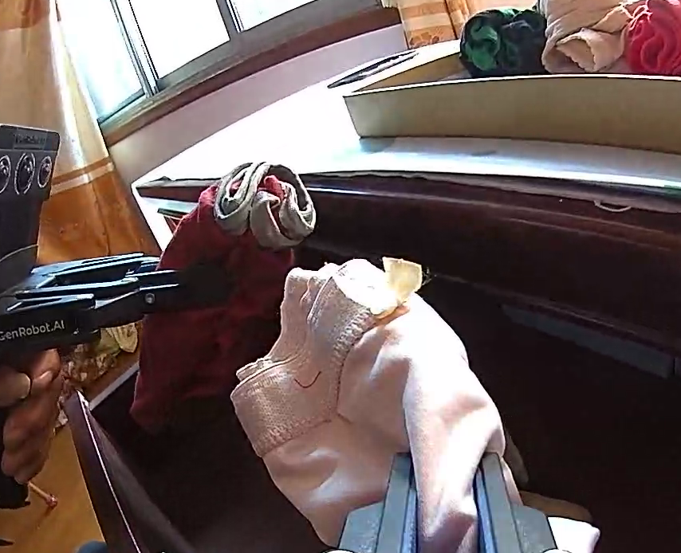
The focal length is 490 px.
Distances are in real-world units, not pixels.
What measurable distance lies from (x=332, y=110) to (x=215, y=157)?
5.26 inches

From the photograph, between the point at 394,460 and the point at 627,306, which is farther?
the point at 627,306

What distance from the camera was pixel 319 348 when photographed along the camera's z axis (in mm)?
140

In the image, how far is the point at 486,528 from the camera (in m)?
0.080

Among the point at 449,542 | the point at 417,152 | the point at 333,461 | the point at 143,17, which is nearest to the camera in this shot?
the point at 449,542

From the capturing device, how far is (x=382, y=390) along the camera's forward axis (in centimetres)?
12.1

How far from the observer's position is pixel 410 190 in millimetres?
209

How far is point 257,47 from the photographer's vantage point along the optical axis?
5.188 ft

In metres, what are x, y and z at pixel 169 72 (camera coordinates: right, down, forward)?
(-0.762, -0.880, 1.893)

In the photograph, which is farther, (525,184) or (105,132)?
(105,132)

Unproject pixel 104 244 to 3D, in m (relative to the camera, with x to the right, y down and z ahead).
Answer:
(-1.059, -0.169, 2.012)

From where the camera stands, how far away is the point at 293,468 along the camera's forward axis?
0.445 ft

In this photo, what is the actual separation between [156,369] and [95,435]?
0.277ft

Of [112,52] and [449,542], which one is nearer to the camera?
[449,542]

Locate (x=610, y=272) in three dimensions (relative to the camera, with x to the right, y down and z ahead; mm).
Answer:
(89, -3, 146)

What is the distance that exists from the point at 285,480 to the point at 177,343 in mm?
113

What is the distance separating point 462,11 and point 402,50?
0.222 meters

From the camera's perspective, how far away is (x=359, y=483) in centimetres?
12.2

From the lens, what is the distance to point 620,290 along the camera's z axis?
146 mm

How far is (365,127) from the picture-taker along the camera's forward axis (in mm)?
309

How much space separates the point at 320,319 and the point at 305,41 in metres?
1.478

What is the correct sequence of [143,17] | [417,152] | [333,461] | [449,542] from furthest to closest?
[143,17], [417,152], [333,461], [449,542]

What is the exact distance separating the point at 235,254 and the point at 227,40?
5.694ft
